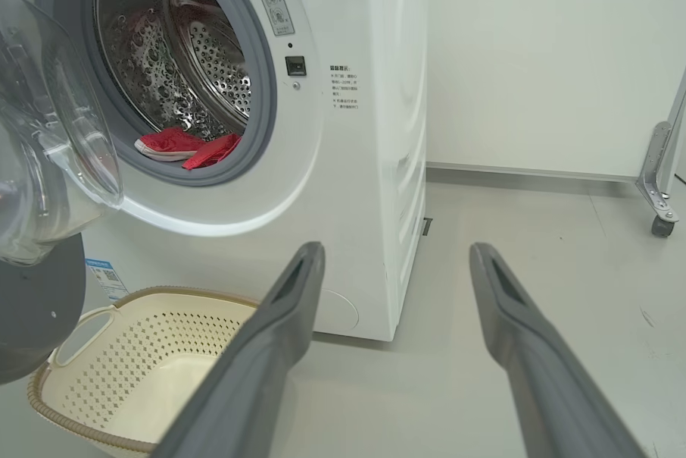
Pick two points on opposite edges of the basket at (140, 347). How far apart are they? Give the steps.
Actual size ≈ 21.5 cm
Endpoints: (76, 434), (183, 289)
Size in the image = √((183 - 76)² + (434 - 289)²) = 180 px
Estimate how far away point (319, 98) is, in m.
0.391
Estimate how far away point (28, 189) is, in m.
0.274
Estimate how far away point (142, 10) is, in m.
0.594
